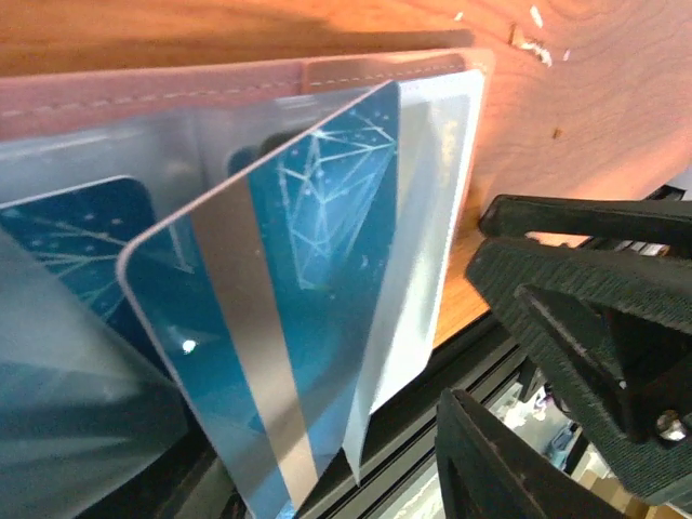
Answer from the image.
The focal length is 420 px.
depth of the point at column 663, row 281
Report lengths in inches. 3.7
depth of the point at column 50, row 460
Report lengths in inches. 2.6
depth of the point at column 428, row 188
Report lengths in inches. 4.4
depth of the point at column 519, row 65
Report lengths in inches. 4.9
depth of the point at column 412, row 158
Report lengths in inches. 3.9
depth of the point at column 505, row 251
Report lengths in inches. 4.5
